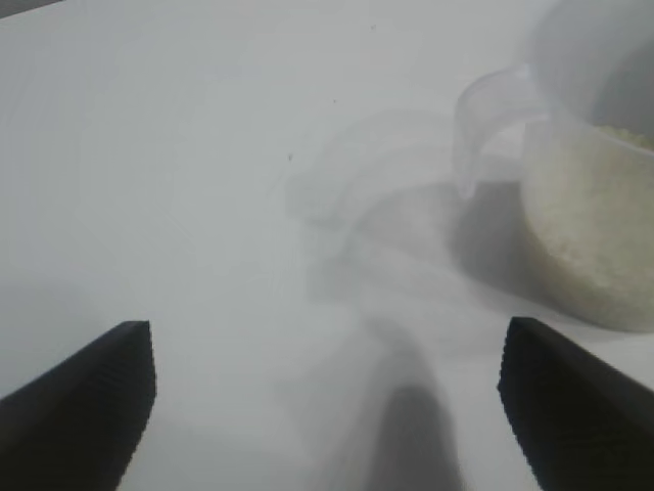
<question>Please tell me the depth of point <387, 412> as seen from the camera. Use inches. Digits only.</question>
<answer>6.3</answer>
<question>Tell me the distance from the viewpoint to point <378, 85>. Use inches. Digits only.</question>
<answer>10.1</answer>
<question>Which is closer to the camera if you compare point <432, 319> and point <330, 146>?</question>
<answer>point <432, 319></answer>
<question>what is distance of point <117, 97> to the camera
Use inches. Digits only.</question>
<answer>11.5</answer>
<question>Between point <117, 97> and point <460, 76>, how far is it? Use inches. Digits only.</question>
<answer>7.2</answer>
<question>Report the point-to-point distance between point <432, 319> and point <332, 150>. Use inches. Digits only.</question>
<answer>3.7</answer>
